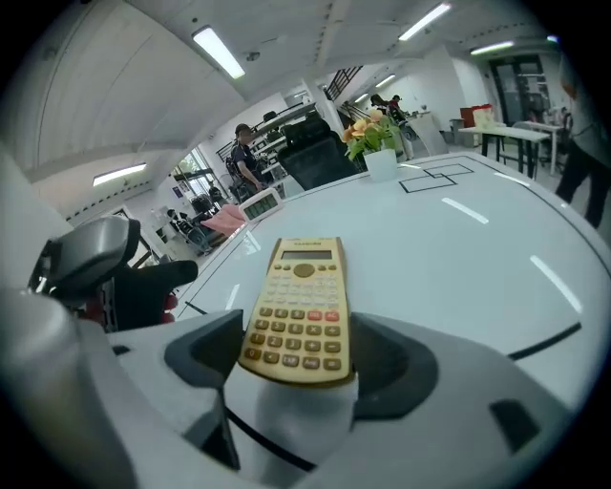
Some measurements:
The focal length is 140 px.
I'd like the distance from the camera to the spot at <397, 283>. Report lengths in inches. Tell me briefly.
The camera is 4.4 inches from the spot at <397, 283>.
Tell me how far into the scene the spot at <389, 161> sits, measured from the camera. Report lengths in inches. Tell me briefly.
It's 9.6 inches away.
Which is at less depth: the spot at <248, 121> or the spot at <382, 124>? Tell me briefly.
The spot at <382, 124>, I think.
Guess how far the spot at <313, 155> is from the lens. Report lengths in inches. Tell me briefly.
It's about 34.9 inches away.
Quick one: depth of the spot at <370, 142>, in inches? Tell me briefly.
Close to 9.3 inches.
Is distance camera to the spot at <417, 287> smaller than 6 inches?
Yes.
